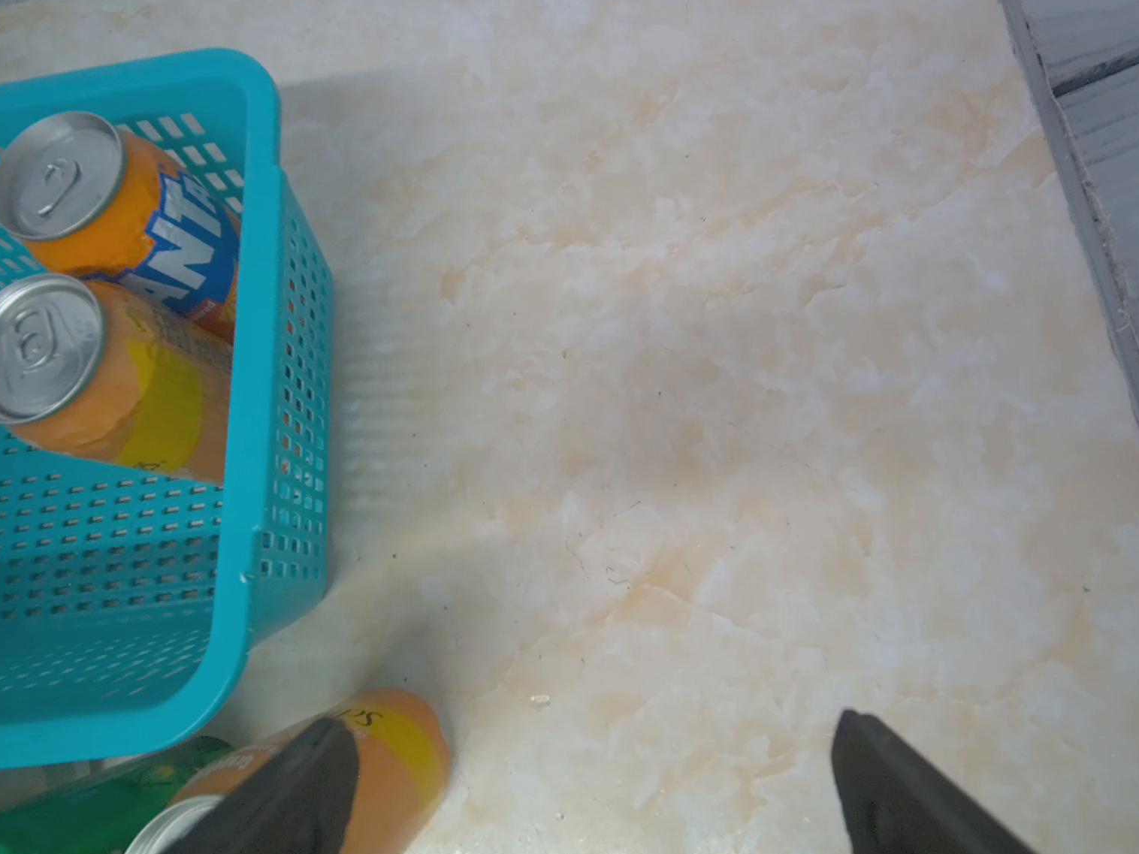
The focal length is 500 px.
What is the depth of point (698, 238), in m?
0.29
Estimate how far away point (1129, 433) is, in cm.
25.2
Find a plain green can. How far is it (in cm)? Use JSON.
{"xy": [83, 819], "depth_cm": 18.2}
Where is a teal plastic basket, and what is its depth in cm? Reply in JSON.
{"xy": [88, 588], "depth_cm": 28.3}
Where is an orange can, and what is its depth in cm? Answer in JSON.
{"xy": [88, 369], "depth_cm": 17.7}
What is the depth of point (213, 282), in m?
0.23
